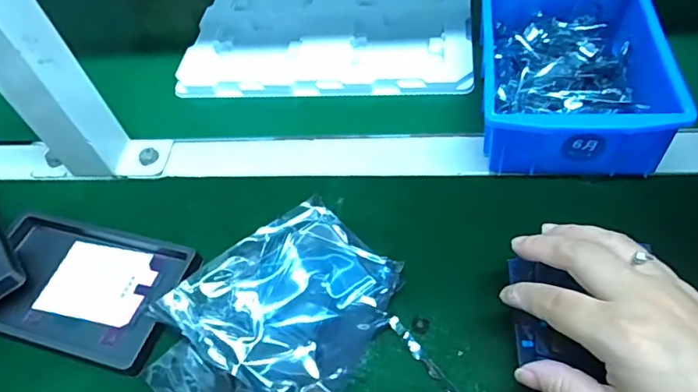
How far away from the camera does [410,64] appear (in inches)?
19.36

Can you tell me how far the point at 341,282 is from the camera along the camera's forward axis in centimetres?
34.6

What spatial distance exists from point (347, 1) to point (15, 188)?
1.184 feet

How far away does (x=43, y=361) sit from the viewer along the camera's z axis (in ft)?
1.160

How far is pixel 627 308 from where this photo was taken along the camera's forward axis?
226 mm

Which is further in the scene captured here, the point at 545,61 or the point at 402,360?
the point at 545,61

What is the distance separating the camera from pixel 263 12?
57.5cm

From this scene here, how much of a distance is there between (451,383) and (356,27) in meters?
0.364

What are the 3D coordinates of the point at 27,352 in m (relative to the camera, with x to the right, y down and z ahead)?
(-0.214, 0.105, 0.358)

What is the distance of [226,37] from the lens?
0.549 m

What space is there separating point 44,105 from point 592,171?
425mm

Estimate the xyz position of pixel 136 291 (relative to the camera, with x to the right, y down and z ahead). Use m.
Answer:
(-0.150, 0.068, 0.378)

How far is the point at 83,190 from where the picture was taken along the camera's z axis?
0.449 metres

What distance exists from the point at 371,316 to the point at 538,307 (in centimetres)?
11.3

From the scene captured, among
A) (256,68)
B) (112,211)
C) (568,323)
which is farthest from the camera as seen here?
(256,68)

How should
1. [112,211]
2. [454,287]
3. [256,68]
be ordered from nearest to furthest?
[454,287] → [112,211] → [256,68]

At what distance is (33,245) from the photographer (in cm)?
41.6

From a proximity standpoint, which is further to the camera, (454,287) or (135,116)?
(135,116)

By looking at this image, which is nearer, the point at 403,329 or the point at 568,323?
the point at 568,323

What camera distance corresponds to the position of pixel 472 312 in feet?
1.092

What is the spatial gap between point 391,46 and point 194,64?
19.4 centimetres

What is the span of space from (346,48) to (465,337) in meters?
0.310

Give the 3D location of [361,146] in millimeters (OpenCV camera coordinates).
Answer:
(11, -42, 444)
